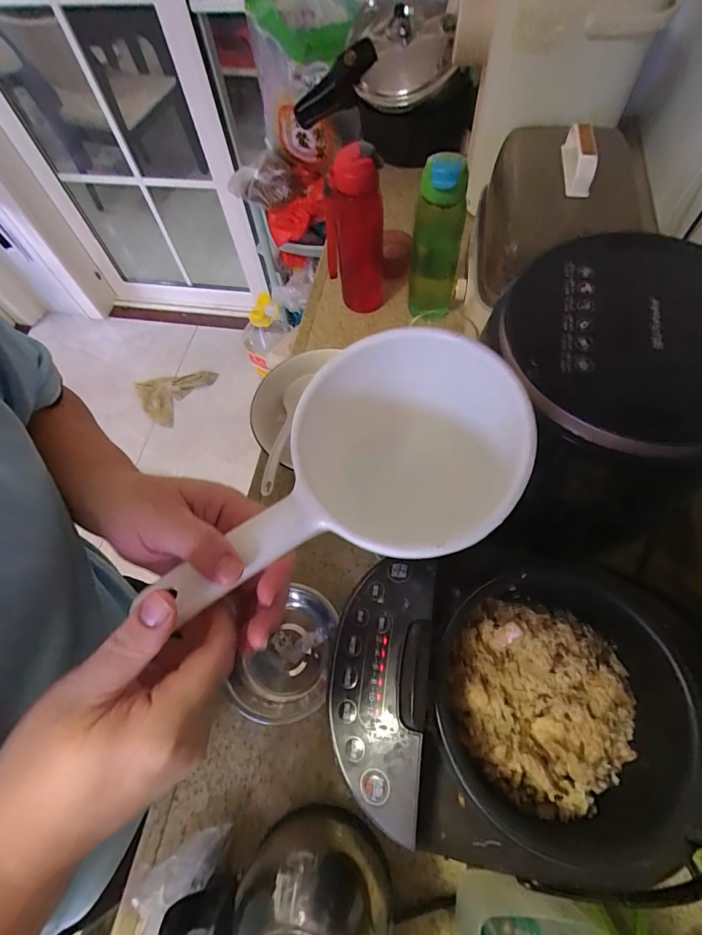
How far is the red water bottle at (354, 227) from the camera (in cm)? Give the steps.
Edge pixels: (355, 142), (354, 312)
Real size ≈ 26.6 cm
Apparent size = √((355 − 354)² + (312 − 142)²) = 170 px
Focal length ≈ 420 px
Depth = focal length × real size ÷ apparent size = 420 × 26.6 ÷ 170 = 65.7 cm
